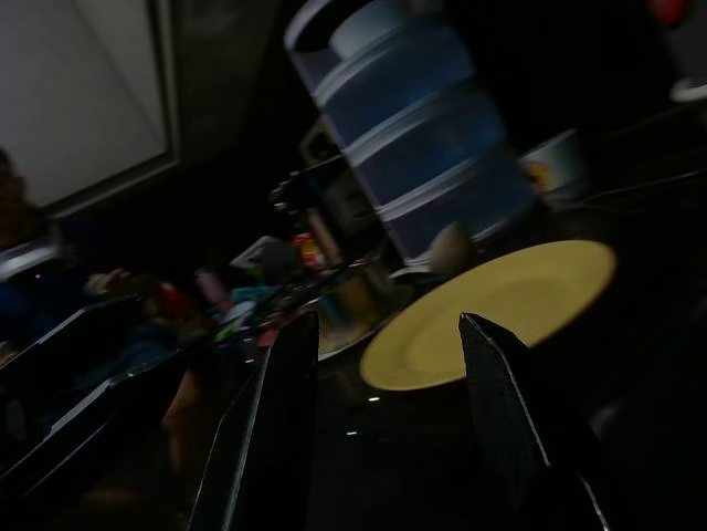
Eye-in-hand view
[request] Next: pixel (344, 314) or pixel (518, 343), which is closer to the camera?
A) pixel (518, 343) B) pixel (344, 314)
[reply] A) pixel (518, 343)
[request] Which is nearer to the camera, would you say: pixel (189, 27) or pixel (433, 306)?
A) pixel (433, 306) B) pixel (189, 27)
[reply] A) pixel (433, 306)
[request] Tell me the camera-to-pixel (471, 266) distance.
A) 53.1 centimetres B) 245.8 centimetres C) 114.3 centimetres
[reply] A) 53.1 centimetres
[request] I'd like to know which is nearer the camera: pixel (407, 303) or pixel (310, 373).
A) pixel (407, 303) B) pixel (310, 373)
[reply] B) pixel (310, 373)
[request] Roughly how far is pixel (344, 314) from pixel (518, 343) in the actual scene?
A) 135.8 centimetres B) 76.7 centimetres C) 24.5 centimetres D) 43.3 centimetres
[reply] D) 43.3 centimetres
